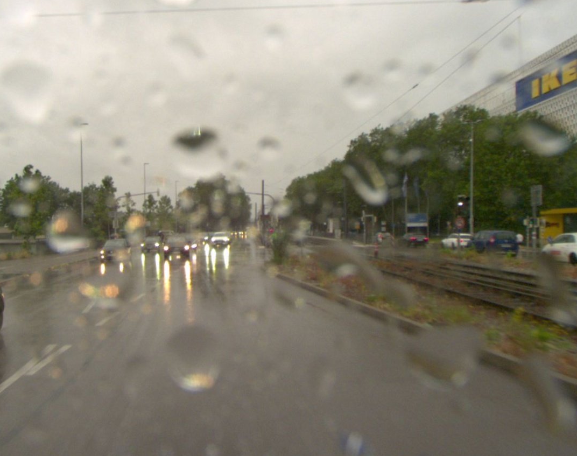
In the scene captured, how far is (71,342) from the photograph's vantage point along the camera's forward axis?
7.37 m

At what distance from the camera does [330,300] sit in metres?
11.1

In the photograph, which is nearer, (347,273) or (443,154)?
(347,273)

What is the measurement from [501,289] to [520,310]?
3.36m

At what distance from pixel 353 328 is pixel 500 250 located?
81.2 ft

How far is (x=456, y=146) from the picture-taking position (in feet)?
255

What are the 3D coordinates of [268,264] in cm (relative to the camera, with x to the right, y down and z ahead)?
(-116, 168, 2253)

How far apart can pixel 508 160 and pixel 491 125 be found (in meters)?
5.53

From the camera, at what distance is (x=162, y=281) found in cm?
1700

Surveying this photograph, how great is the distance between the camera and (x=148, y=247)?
45.4m

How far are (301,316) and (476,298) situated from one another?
6900mm

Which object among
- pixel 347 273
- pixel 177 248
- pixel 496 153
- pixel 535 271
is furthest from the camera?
pixel 496 153

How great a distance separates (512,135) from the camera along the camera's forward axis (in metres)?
65.2

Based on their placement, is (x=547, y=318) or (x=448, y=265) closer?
(x=547, y=318)

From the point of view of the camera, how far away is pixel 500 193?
6479 centimetres

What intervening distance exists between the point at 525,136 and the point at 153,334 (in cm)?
6474

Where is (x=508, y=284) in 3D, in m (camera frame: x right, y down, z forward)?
(6.99, 1.90, 17.65)

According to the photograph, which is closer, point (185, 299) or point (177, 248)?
point (185, 299)

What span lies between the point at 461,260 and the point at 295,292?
1755cm

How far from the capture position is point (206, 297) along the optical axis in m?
12.1

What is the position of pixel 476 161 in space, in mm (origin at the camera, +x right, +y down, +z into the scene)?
(22743, -8307, 67179)

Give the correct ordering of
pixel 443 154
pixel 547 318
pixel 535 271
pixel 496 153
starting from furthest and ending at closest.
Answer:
pixel 443 154 → pixel 496 153 → pixel 535 271 → pixel 547 318

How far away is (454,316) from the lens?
33.9 feet
